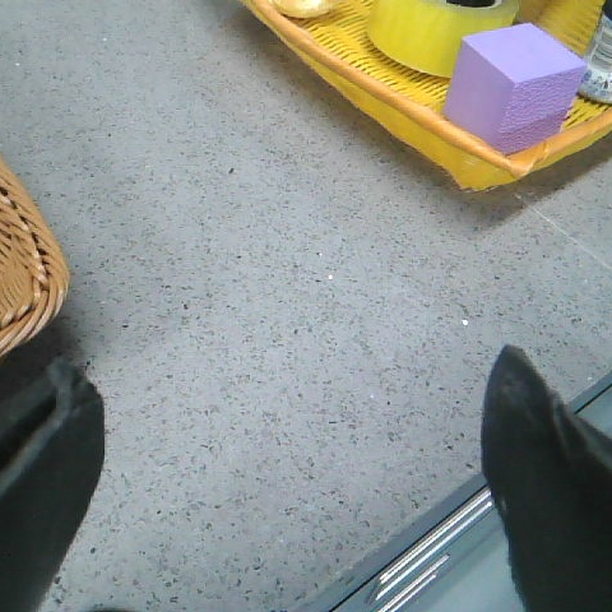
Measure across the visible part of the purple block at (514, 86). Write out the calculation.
Real size: about 8.1 cm
Endpoints: (458, 60), (566, 111)
Size in pixels = sqrt((566 - 458)^2 + (111 - 60)^2) = 119 px
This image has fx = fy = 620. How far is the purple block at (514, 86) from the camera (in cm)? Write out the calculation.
Distance from the camera = focal length * real size / size in pixels = 620 * 8.1 / 119 = 42.2 cm
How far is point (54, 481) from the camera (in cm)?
8.7
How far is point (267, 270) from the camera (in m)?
0.36
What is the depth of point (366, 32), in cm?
51.6
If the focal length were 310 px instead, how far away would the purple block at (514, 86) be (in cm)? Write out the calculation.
Distance from the camera = focal length * real size / size in pixels = 310 * 8.1 / 119 = 21.1 cm
